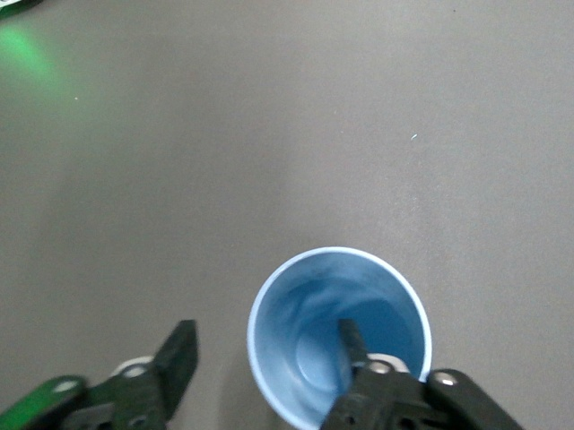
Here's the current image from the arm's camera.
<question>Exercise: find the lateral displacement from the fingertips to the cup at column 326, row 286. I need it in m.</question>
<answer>right 0.031</answer>
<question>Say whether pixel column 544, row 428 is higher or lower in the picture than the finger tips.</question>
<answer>lower</answer>
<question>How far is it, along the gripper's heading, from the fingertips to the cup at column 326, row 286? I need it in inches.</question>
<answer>1.5</answer>
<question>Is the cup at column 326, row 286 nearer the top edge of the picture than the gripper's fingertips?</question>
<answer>yes</answer>
